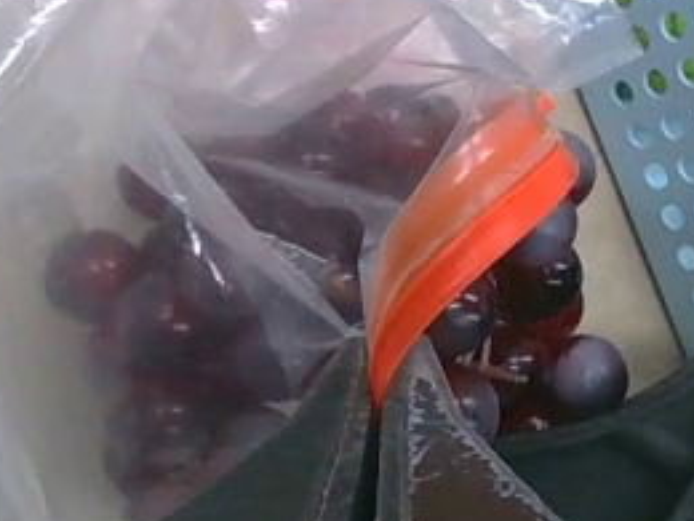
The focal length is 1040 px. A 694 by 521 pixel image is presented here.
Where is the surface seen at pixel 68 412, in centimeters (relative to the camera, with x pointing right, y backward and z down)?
(-5.9, -23.0, 3.2)

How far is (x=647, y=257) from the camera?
0.363m

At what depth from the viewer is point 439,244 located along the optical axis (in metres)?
0.118

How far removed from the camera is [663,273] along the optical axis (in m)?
0.354

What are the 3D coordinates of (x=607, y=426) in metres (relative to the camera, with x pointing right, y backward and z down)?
(0.056, -0.223, 0.036)

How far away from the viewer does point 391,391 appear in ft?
0.407

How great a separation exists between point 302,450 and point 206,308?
0.339ft

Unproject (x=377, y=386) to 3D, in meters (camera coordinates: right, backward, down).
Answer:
(0.004, -0.127, 0.015)

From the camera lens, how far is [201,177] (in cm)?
20.3

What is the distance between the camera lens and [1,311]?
0.769 ft

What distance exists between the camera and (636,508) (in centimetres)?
22.3

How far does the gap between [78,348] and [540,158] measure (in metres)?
0.134

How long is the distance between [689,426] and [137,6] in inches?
6.04

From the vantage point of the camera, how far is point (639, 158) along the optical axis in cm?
34.0

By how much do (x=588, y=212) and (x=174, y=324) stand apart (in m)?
0.188

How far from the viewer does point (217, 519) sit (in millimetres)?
88
